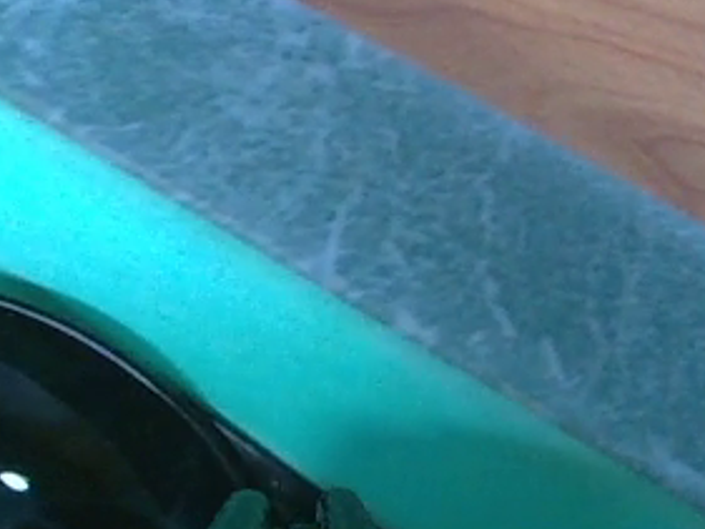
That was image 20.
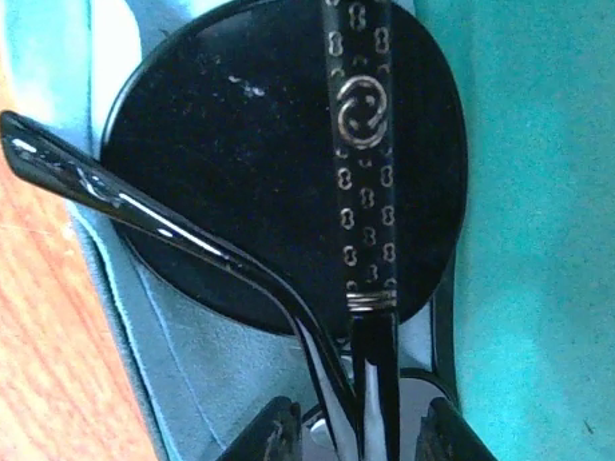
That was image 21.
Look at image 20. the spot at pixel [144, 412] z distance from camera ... 10.8 cm.
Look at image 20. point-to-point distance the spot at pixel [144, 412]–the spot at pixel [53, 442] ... 1.0 cm.
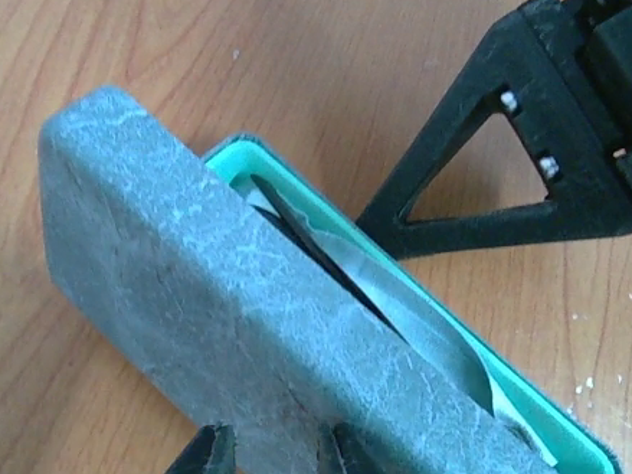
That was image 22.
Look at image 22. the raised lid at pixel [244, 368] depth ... 10.5 cm.
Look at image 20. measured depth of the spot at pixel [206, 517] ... 10.6 cm.
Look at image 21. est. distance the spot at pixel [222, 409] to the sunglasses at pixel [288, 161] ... 5.3 cm.
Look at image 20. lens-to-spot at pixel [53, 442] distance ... 10.4 cm.
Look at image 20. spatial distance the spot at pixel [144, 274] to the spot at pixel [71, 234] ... 1.1 cm.
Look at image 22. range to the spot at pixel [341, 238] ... 16.8 cm.
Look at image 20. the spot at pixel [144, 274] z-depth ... 10.4 cm.
